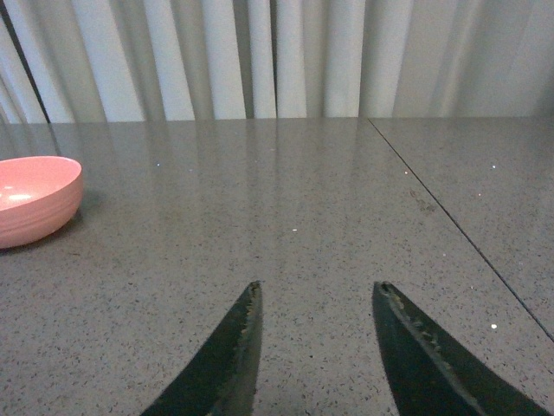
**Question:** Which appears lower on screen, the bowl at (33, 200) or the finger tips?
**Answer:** the finger tips

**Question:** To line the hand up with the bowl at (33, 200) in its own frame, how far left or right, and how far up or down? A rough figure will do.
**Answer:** 0.22 m left; 0.07 m down

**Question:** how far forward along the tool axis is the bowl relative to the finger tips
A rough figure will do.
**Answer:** 0.19 m

